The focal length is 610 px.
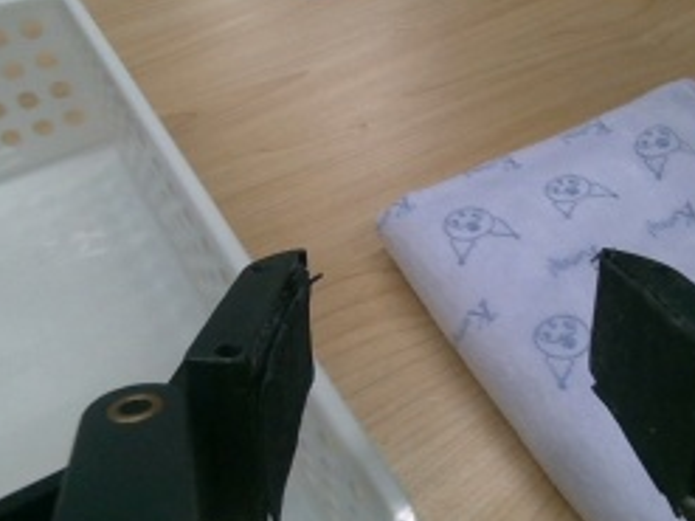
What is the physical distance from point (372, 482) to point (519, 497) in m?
0.093

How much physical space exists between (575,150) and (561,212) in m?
0.041

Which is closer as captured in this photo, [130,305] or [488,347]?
[488,347]

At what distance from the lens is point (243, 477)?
0.243 ft

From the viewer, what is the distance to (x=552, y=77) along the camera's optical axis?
1.162 ft

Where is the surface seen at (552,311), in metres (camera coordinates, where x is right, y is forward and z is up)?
(0.074, 0.214, -0.018)

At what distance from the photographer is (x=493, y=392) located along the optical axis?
0.211 m

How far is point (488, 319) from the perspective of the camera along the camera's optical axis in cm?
21.7

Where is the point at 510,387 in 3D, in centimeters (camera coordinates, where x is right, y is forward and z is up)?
(5.6, 20.5, -4.3)

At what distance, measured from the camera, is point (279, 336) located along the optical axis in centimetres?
8.1

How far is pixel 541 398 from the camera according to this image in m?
0.198

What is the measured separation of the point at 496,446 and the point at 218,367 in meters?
0.167

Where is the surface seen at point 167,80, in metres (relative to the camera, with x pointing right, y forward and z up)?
(-0.106, 0.368, 0.107)

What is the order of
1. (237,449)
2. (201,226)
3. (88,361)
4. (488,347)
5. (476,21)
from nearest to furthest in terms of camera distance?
(237,449) → (201,226) → (488,347) → (88,361) → (476,21)

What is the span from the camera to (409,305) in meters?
0.255

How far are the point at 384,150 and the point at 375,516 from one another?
0.214 meters

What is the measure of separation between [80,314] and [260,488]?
0.209 meters

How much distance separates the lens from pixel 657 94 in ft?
0.931

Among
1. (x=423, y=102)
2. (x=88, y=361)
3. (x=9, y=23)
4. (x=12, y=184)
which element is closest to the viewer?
(x=88, y=361)

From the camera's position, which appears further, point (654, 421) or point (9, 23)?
point (9, 23)

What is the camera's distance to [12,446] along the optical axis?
222 millimetres

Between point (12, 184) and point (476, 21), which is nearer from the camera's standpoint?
point (12, 184)

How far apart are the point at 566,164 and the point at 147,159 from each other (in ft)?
0.577
